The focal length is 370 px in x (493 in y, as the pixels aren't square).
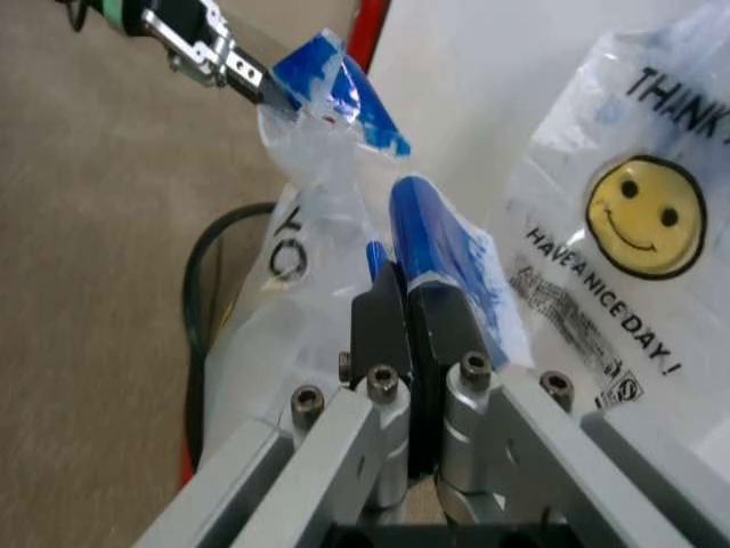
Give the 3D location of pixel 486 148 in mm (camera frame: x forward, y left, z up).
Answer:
(589, -200, 153)

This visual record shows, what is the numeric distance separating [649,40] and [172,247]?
710 mm

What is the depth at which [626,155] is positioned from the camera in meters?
0.373

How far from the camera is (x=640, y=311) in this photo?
1.147 ft

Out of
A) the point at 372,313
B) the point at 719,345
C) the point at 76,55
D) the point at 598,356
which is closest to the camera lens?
the point at 372,313

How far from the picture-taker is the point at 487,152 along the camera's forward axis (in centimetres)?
58.6

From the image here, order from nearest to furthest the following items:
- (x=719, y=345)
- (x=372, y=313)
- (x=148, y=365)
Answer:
(x=372, y=313) → (x=719, y=345) → (x=148, y=365)

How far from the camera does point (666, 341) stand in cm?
32.6

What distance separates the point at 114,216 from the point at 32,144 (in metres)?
0.191

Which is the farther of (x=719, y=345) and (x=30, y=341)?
(x=30, y=341)

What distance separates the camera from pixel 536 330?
458 mm

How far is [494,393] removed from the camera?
0.265ft

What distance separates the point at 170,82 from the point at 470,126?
91.1 centimetres

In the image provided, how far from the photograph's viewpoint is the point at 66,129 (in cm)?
73.6

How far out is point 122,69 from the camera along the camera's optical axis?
1002mm

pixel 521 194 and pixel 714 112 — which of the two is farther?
pixel 521 194

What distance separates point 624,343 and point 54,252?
0.744 meters

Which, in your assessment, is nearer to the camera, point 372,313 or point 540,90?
point 372,313

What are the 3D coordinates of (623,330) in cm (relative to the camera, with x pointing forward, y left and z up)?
(36.3, -26.1, -4.0)

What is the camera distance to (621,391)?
0.353m

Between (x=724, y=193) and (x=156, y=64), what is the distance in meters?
1.313

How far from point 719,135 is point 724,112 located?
17mm

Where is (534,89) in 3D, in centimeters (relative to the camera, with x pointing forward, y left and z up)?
(52.0, -24.6, 19.9)
